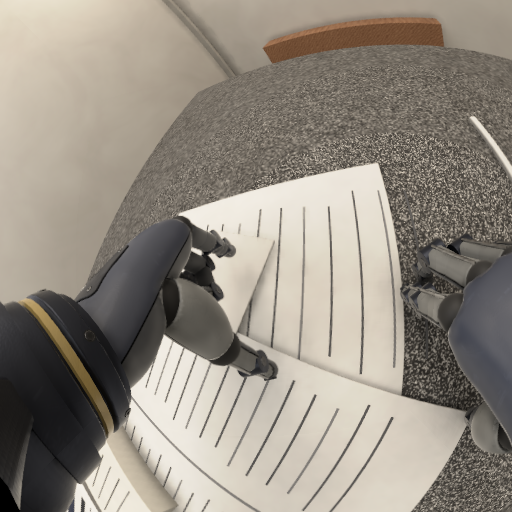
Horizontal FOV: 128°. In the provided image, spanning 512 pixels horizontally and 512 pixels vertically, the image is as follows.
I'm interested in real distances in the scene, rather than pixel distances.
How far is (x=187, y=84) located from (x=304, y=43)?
2.172 ft

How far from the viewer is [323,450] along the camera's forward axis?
0.456ft

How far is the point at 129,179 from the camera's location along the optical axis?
2.954 feet

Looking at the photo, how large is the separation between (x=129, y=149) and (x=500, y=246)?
45.61 inches

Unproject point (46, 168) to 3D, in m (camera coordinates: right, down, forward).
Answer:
(-0.814, -0.340, 0.580)

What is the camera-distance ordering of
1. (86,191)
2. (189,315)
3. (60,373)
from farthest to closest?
(86,191) > (189,315) > (60,373)

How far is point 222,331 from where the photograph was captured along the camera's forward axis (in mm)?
107

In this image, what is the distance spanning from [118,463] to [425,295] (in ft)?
1.299

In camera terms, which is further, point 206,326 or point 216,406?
point 216,406

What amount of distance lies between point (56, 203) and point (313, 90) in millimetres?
957

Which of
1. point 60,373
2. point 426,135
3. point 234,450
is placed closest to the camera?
point 60,373

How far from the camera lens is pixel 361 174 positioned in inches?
8.87

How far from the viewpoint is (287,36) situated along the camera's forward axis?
0.814m

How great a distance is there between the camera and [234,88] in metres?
0.509

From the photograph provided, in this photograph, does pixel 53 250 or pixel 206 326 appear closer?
pixel 206 326

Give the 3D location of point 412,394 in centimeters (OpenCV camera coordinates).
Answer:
(12.5, 11.1, 13.0)

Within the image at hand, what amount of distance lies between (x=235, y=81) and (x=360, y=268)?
2.110ft

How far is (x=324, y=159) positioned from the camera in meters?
0.263

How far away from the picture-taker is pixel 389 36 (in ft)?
1.801

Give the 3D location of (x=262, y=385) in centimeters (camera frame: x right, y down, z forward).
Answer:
(0.6, 12.1, 19.1)

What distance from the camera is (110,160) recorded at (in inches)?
31.57

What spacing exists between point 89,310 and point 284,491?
229 millimetres
